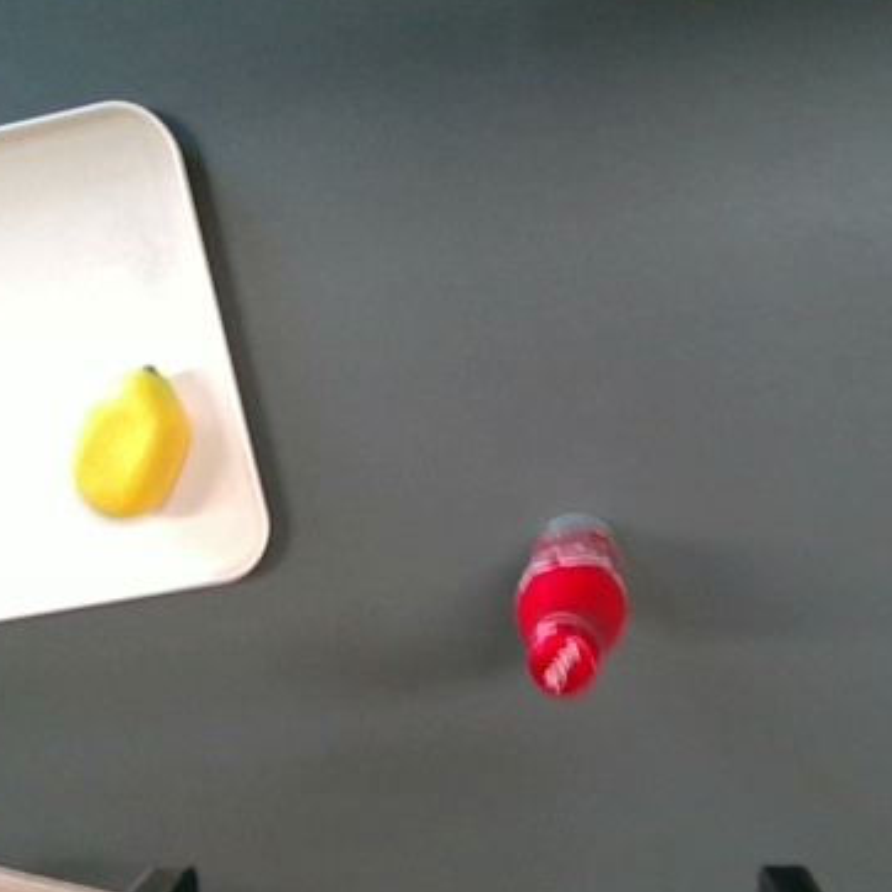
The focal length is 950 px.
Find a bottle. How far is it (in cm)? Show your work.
Pixel: (570, 587)
Edges: (516, 606), (627, 606)
Span in pixels = 627 - 516 = 111 px
True span ≈ 5.0 cm
Distance from the camera = focal length * true span / span in pixels = 950 * 5.0 / 111 = 42.8 cm
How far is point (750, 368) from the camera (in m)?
0.50
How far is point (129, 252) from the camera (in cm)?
50.8
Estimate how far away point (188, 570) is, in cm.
54.3
